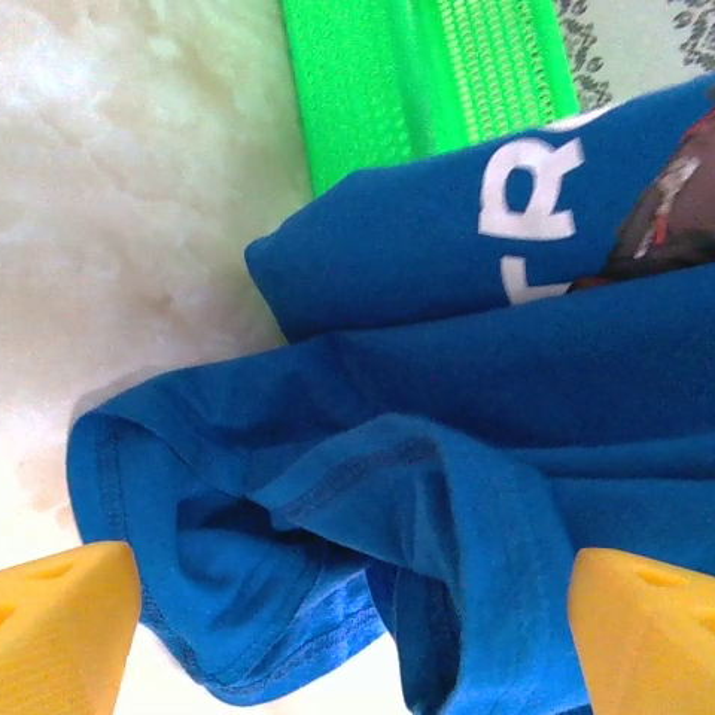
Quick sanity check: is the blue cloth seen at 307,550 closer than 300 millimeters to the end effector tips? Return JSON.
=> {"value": true}
